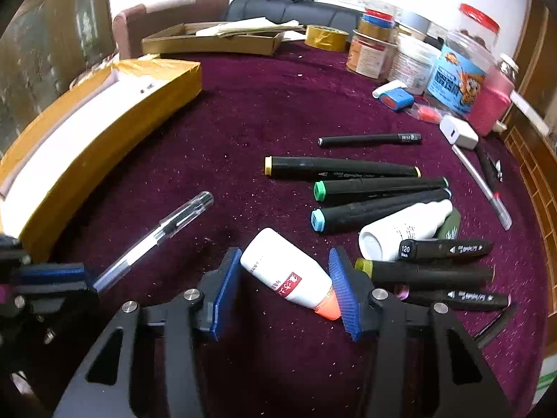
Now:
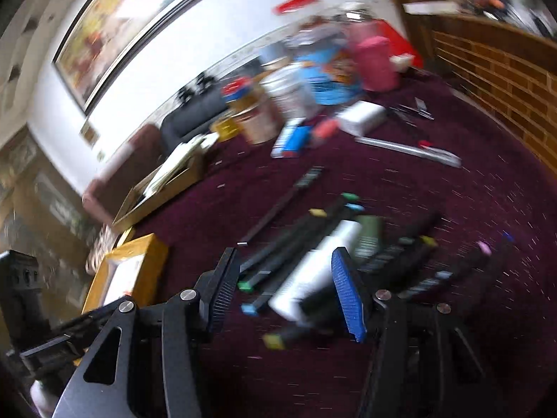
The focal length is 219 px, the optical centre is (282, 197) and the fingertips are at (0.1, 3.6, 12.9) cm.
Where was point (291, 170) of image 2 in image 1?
[386, 116]
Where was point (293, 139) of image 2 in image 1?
[400, 96]
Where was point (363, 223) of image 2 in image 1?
[454, 214]
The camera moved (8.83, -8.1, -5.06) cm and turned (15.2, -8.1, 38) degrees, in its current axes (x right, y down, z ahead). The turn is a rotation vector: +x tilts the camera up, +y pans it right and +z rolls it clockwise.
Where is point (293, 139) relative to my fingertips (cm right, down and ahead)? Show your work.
Same point in image 1: (400, 96)
Lens distortion: noticeable, but triangulation still works here
With the camera's turn undone = (400, 96) rotated by (-15.2, 8.1, -38) degrees = (357, 97)
Shift in x = 357 - 293 = 64 px
Pixels from centre = 357 - 282 = 75 px
Depth = (focal length × move right - pixels from centre × move ahead) / shift = (219 × 8.83 - 75 × (-5.06)) / 64 = (1933.77 - (-379.5)) / 64 = 2313.27 / 64 = 36.1 cm
Right of the camera ≈ 1.9 cm
Down from the camera ≈ -9.9 cm
From the fingertips = (right, down, depth) - fingertips = (1.9, -9.9, 36.1) - (0.1, 3.6, 12.9) = (1.8, -13.5, 23.2) cm
Between the fingers? no
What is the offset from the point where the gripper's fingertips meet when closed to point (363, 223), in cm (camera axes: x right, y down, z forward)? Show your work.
Same point in image 1: (454, 214)
Lens distortion: too large to triangulate
Estimated depth ≈ 18.9 cm
Right of the camera ≈ 7.4 cm
Down from the camera ≈ 2.3 cm
From the fingertips = (right, down, depth) - fingertips = (7.4, 2.3, 18.9) - (0.1, 3.6, 12.9) = (7.3, -1.3, 6.0) cm
Between the fingers? no
